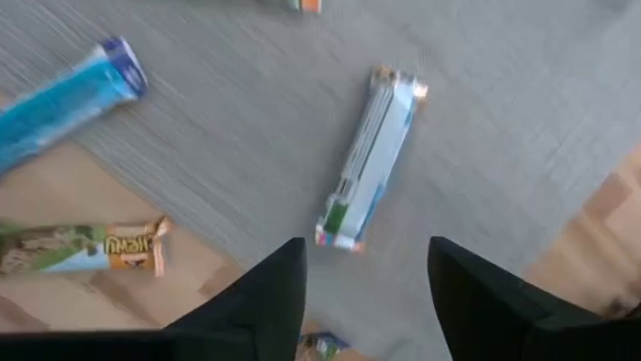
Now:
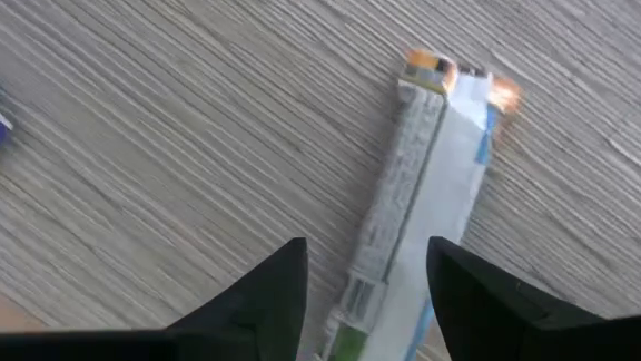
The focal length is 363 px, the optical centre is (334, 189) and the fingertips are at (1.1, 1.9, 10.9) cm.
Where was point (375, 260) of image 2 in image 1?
[354, 168]
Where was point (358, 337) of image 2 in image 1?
[343, 208]
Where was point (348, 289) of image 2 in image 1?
[340, 183]
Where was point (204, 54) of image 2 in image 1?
[268, 54]
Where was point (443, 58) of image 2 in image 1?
[393, 72]
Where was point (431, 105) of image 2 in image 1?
[385, 95]
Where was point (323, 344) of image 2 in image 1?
[325, 212]
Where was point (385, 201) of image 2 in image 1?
[361, 141]
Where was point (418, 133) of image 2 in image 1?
[378, 109]
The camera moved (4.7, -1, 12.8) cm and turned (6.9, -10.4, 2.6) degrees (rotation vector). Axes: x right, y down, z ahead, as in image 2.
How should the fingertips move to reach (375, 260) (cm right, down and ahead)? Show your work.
Same point in image 1: (354, 168)
Lens distortion: small
Without the rotation = (354, 168) rotated by (-6.9, 10.4, -2.6) degrees = (422, 209)
Disparity in y = 209 - 260 = -51 px
Pixels from centre = 209 - 189 = 20 px
Depth = (focal length × move down - pixels from centre × move ahead) / disparity = (363 × (-1) - 20 × 12.8) / (-51) = (-363 - 256) / (-51) = -619 / (-51) = 12.1 cm
Right of the camera = (x - centre x) × depth / focal length = (375 - 334) × 12.1 / 363 = 1.4 cm
Down from the camera = (y - centre y) × depth / focal length = (260 - 189) × 12.1 / 363 = 2.4 cm
Offset = (right, down, depth) - fingertips = (1.4, 2.4, 12.1) - (1.1, 1.9, 10.9) = (0.3, 0.5, 1.2) cm
Between the fingers? maybe
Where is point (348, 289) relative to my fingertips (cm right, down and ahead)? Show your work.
Same point in image 1: (340, 183)
Lens distortion: small
Without the rotation = (340, 183) rotated by (-6.9, 10.4, -2.6) degrees = (408, 225)
Disparity in y = 225 - 289 = -64 px
Pixels from centre = 225 - 189 = 36 px
Depth = (focal length × move down - pixels from centre × move ahead) / disparity = (363 × (-1) - 36 × 12.8) / (-64) = (-363 - 460.8) / (-64) = -823.8 / (-64) = 12.9 cm
Right of the camera = (x - centre x) × depth / focal length = (348 - 334) × 12.9 / 363 = 0.5 cm
Down from the camera = (y - centre y) × depth / focal length = (289 - 189) × 12.9 / 363 = 3.6 cm
Offset = (right, down, depth) - fingertips = (0.5, 3.6, 12.9) - (1.1, 1.9, 10.9) = (-0.6, 1.7, 2.0) cm
Between the fingers? no
